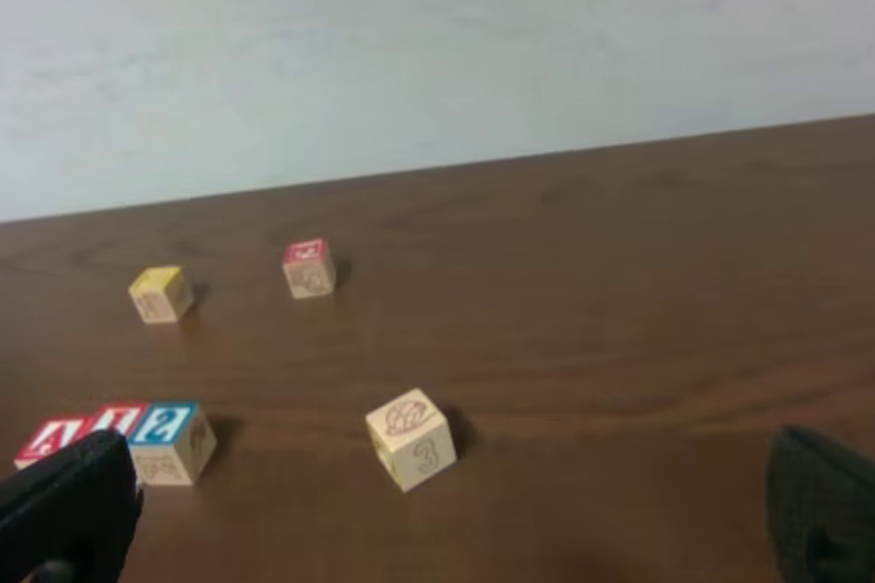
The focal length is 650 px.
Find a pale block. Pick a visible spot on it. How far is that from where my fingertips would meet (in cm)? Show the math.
Where the fingertips would meet: pixel (438, 479), depth ≈ 9.5 cm
Pale block: pixel (408, 424), depth ≈ 30.3 cm
Forward = object depth − fingertip depth = 30.3 − 9.5 = 20.8 cm
Right of the fingertips ≈ -1.4 cm
Down from the fingertips ≈ 5.1 cm
Straight-line distance = √(forward² + right² + down²) = √(20.8² + (-1.4)² + 5.1²) = 21.5 cm
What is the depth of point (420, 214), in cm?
55.6
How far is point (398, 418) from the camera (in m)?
0.308
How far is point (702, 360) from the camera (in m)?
0.348
